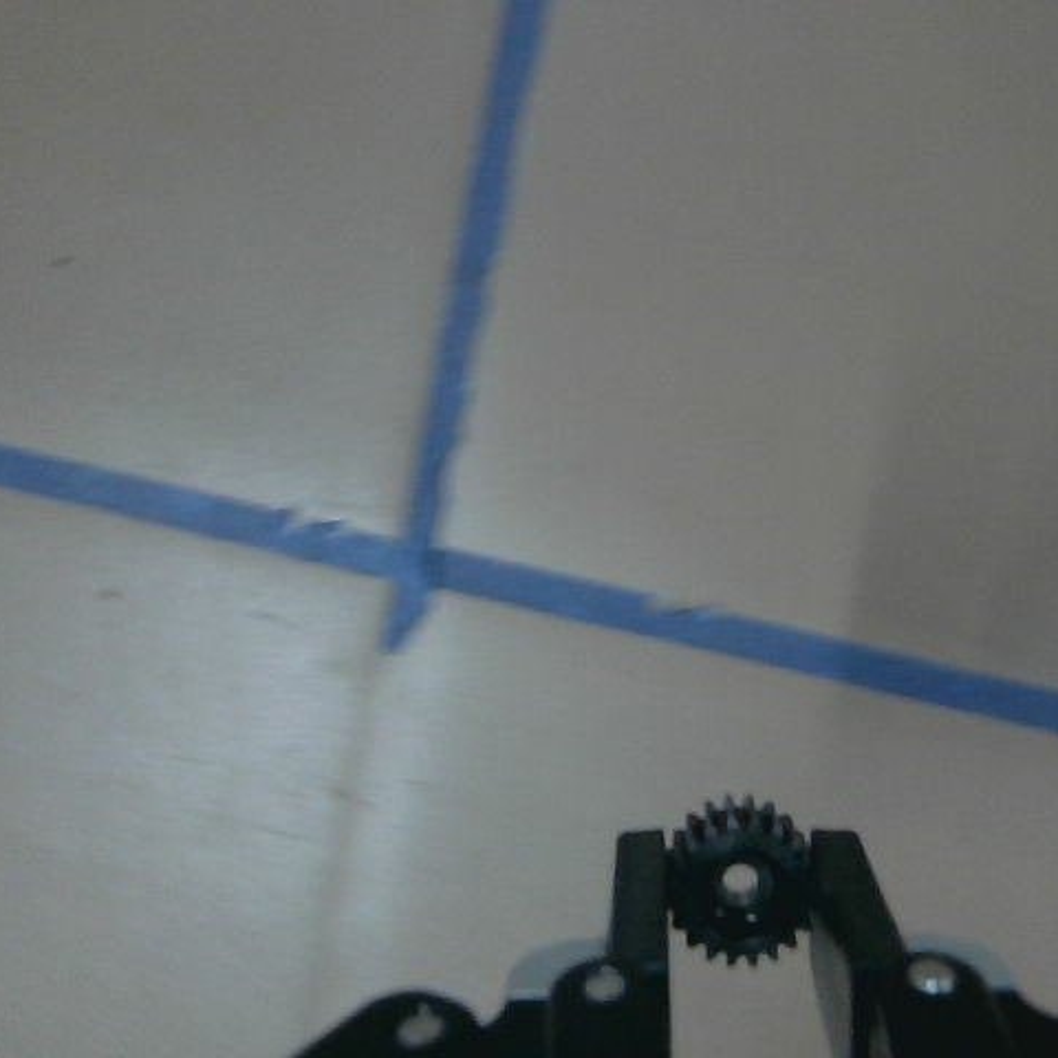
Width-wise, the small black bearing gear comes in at 1.9 cm.
